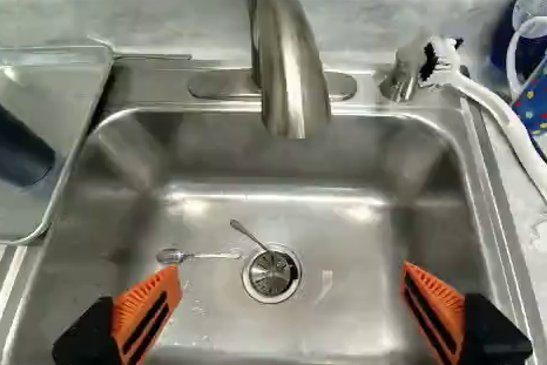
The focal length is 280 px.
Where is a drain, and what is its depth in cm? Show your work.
Location: (270, 277)
Edge pixels: (251, 296), (293, 253)
Span in pixels = √((293 − 251)² + (296 − 253)²) = 60 px
True span ≈ 10.4 cm
Depth = focal length × true span / span in pixels = 280 × 10.4 / 60 = 48.5 cm
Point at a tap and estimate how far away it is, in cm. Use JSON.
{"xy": [285, 62], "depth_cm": 18.5}
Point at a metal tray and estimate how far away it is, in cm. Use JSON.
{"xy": [51, 88], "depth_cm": 43.7}
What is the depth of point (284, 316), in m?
0.468
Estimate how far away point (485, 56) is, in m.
0.429
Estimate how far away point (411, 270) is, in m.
0.167
